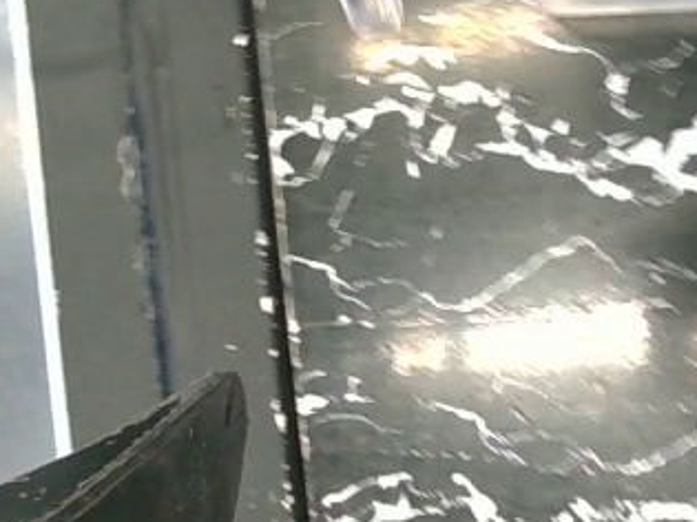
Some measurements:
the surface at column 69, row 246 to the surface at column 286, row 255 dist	5 inches
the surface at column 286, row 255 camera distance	15 inches
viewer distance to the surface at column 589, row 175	12 inches
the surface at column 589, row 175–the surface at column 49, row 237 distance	10 inches
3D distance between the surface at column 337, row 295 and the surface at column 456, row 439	3 inches
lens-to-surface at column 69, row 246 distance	17 inches
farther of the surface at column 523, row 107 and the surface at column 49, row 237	the surface at column 49, row 237
